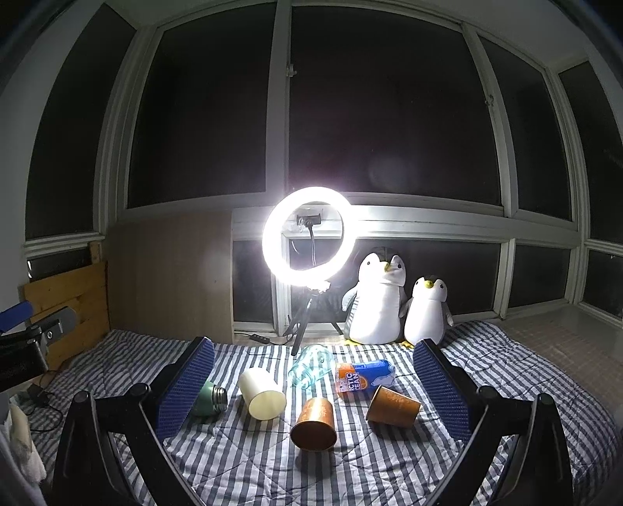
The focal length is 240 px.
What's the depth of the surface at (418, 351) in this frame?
approximately 4.3 inches
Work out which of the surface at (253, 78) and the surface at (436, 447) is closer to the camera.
the surface at (436, 447)
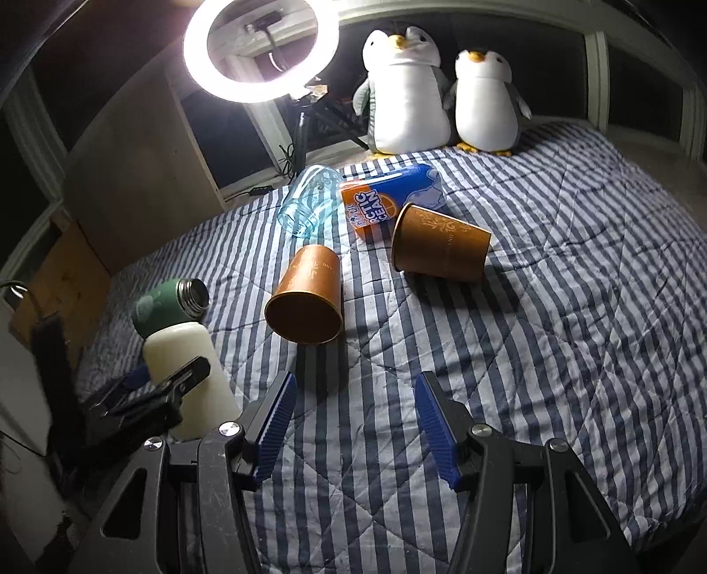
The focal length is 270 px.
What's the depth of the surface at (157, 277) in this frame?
approximately 19.3 inches
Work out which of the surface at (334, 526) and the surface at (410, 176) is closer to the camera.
the surface at (334, 526)
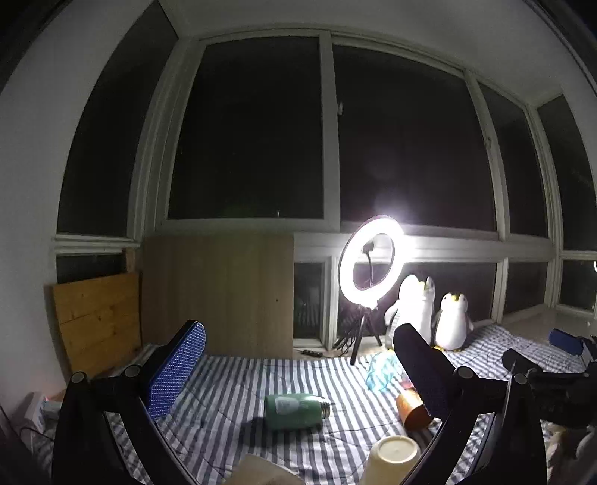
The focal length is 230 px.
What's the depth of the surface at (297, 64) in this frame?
approximately 30.7 inches
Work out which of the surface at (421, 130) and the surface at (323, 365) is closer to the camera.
the surface at (323, 365)
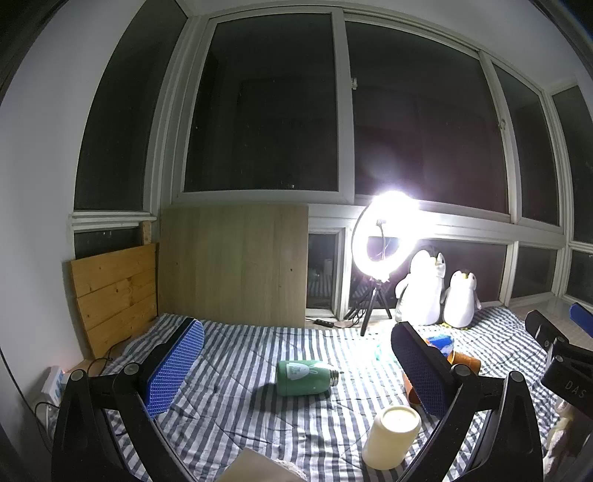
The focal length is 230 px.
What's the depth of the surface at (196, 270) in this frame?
approximately 29.1 inches
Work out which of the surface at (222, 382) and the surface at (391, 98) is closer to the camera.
the surface at (222, 382)
